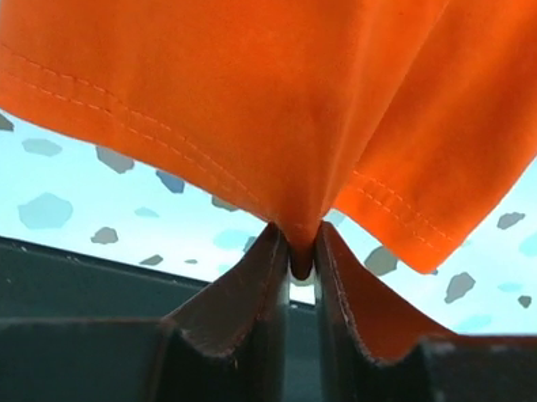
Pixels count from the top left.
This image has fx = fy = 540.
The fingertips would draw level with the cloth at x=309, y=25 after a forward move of 3.1 cm.
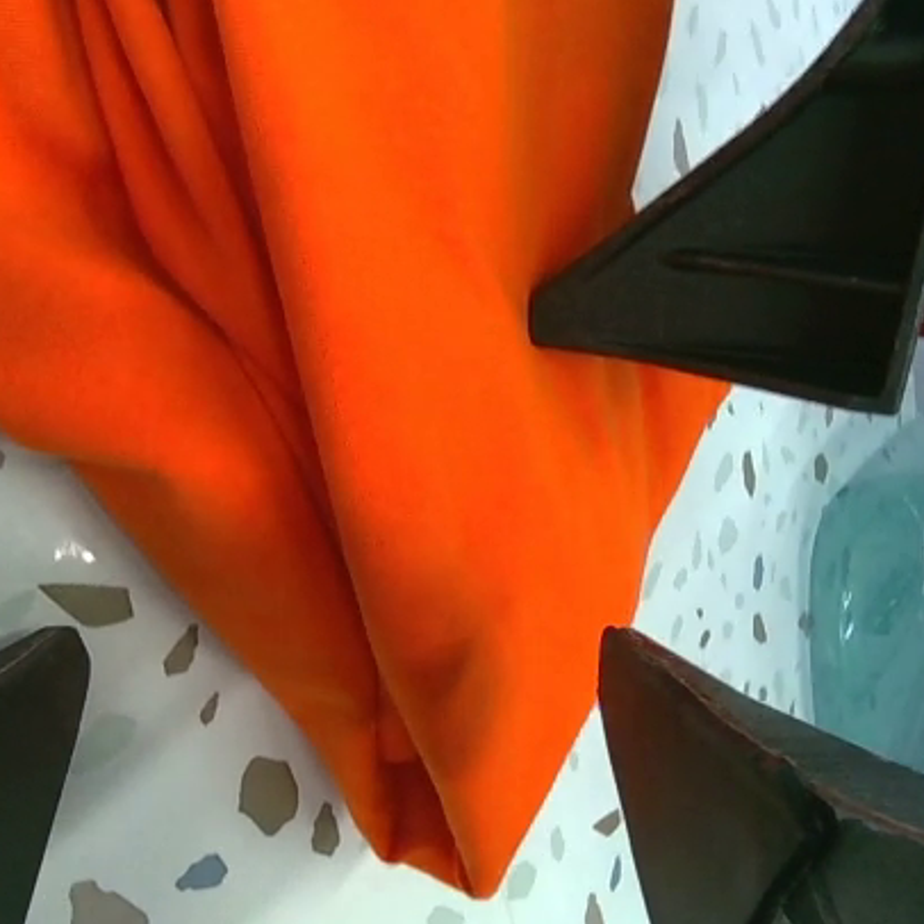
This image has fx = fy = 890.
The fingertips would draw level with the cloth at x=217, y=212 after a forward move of 3.7 cm.
